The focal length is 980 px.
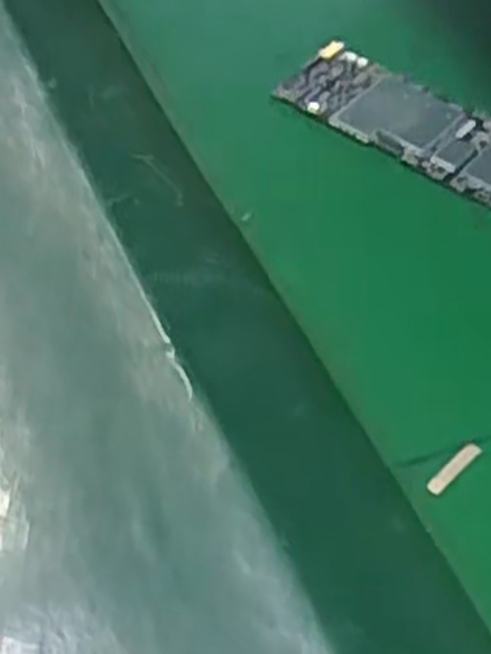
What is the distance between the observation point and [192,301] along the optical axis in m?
0.320

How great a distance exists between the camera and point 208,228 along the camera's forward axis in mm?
343

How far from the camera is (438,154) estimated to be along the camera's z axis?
384 mm

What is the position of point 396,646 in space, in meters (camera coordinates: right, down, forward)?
(0.037, 0.078, 0.242)

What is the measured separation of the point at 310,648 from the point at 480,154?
0.718 feet

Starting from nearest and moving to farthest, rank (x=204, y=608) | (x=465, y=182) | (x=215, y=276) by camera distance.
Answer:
1. (x=204, y=608)
2. (x=215, y=276)
3. (x=465, y=182)

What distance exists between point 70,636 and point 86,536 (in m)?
0.029

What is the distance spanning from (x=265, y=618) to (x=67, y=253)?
14.7 cm

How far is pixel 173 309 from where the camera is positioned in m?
0.318

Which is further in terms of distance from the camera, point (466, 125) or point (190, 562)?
point (466, 125)

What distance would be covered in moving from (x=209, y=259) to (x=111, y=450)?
0.081 m

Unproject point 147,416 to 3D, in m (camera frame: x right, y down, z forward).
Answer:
(-0.030, 0.027, 0.293)

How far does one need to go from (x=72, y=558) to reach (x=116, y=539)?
1.3 cm

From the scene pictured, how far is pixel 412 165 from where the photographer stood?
0.387 metres

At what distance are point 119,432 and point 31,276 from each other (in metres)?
0.075

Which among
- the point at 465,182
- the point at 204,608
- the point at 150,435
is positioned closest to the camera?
the point at 204,608

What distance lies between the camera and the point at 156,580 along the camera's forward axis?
0.260 metres

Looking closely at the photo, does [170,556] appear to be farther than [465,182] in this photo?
No

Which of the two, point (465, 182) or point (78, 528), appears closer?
point (78, 528)

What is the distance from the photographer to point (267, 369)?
30.4 centimetres

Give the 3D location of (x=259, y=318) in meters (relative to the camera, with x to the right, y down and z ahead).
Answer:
(0.004, -0.003, 0.317)

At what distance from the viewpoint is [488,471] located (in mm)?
301

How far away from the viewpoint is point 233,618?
24.9 cm
